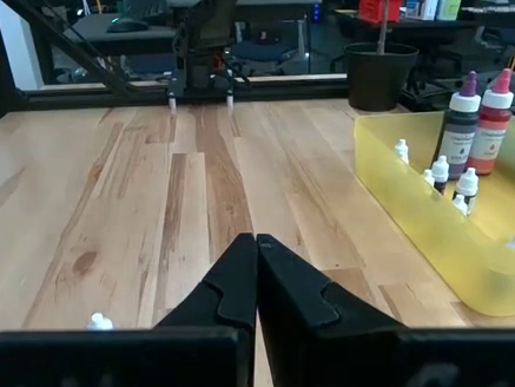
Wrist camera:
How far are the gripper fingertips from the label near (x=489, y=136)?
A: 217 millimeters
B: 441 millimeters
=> B
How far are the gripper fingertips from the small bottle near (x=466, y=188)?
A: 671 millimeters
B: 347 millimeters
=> B
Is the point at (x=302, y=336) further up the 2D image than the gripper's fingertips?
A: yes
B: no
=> B
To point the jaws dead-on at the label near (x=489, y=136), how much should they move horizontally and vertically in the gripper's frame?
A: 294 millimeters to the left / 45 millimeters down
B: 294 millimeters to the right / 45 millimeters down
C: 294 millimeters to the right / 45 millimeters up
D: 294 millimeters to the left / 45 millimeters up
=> B
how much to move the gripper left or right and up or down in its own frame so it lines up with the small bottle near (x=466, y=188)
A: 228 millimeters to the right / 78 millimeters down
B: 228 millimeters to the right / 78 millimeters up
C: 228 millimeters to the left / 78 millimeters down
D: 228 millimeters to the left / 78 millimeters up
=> A
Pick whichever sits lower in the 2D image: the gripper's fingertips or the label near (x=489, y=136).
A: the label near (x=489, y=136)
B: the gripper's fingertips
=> B
